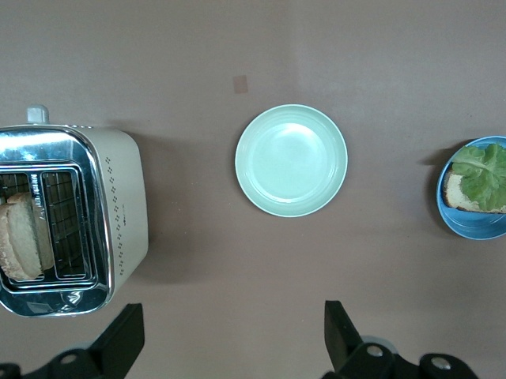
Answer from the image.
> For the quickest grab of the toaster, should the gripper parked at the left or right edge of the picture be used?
Left
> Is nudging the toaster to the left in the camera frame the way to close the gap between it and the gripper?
No
